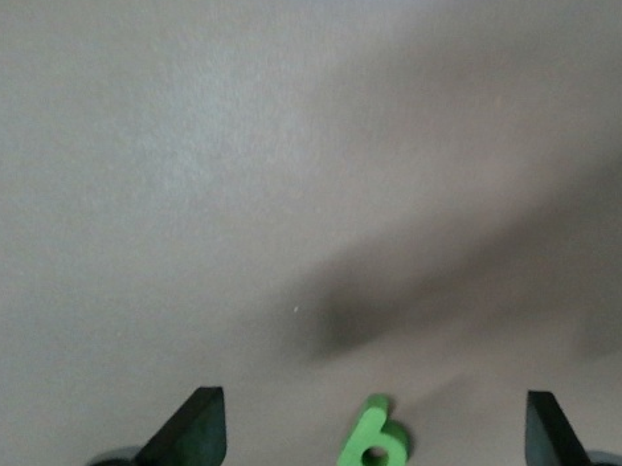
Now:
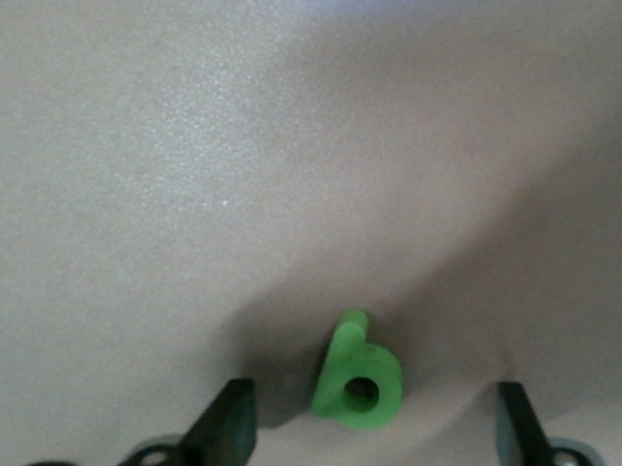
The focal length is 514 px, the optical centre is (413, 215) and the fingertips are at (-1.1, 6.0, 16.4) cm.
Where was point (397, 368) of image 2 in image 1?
[406, 443]
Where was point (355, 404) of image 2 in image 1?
[371, 464]
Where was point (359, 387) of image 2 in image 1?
[375, 453]
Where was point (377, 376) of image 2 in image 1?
[390, 447]
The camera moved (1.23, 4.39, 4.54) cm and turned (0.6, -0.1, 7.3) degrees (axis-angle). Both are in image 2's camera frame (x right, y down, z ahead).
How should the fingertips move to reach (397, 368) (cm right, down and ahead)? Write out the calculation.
Match in image 1: (406, 443)
Lens distortion: small
With the camera's turn undone = (406, 443) rotated by (-0.6, 0.1, -7.3) degrees = (436, 448)
Disparity in y = 448 - 368 = 80 px
Pixels from centre = 448 - 215 = 233 px
Depth = (focal length * move down - pixels from centre * move ahead) / disparity = (514 * 4.39 - 233 * 4.54) / 80 = (2256.46 - 1057.82) / 80 = 1198.64 / 80 = 15.0 cm
Right of the camera = (x - centre x) * depth / focal length = (397 - 413) * 15.0 / 514 = -0.5 cm
Down from the camera = (y - centre y) * depth / focal length = (368 - 215) * 15.0 / 514 = 4.5 cm
From the fingertips = (right, down, depth) - fingertips = (-0.5, 4.5, 15.0) - (-1.1, 6.0, 16.4) = (0.6, -1.5, -1.4) cm
Is that point where the fingertips would close? maybe
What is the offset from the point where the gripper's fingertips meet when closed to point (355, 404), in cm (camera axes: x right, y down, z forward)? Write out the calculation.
Match in image 1: (371, 464)
Lens distortion: small
With the camera's turn undone = (371, 464) rotated by (-0.6, 0.1, -7.3) degrees = (404, 474)
Disparity in y = 474 - 404 = 70 px
Pixels from centre = 474 - 215 = 259 px
Depth = (focal length * move down - pixels from centre * move ahead) / disparity = (514 * 4.39 - 259 * 4.54) / 70 = (2256.46 - 1175.86) / 70 = 1080.6 / 70 = 15.4 cm
Right of the camera = (x - centre x) * depth / focal length = (355 - 413) * 15.4 / 514 = -1.7 cm
Down from the camera = (y - centre y) * depth / focal length = (404 - 215) * 15.4 / 514 = 5.7 cm
From the fingertips = (right, down, depth) - fingertips = (-1.7, 5.7, 15.4) - (-1.1, 6.0, 16.4) = (-0.6, -0.3, -1.0) cm
Is that point where the fingertips would close? yes
